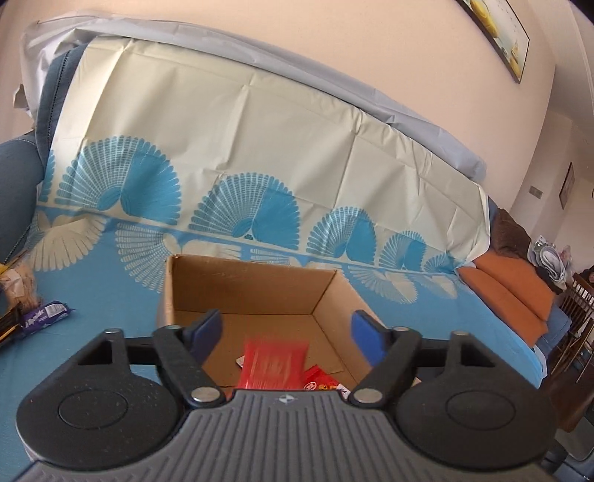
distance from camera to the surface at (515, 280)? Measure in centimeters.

94.9 centimeters

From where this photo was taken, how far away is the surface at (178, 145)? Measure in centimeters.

50.9 centimeters

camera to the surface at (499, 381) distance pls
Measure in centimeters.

5.4 centimeters

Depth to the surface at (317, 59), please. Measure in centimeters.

69.0 centimeters

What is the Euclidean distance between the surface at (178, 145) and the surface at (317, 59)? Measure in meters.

0.510 meters

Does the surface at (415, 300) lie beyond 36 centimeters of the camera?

yes

